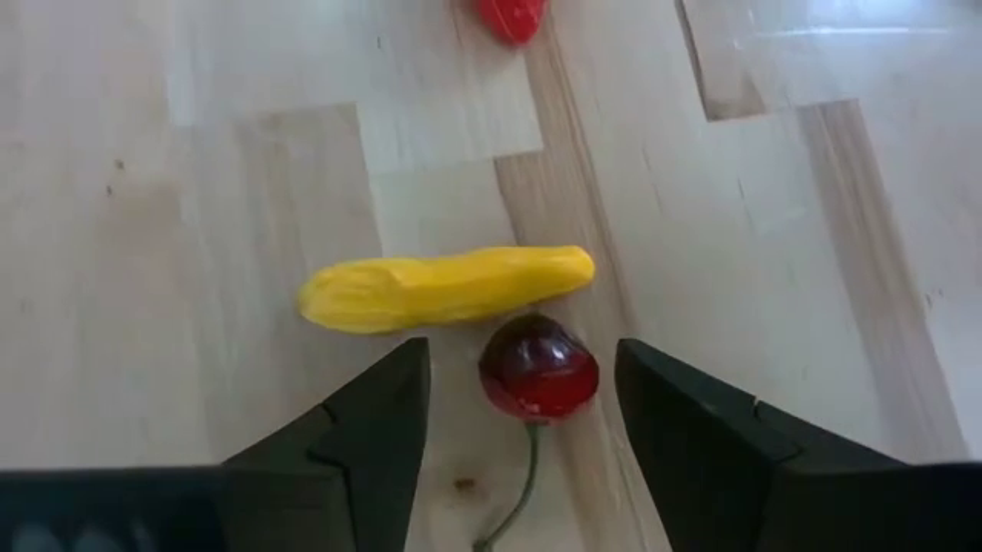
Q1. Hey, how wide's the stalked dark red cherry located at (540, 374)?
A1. Around 2.3 cm

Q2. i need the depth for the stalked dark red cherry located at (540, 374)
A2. Around 10.1 cm

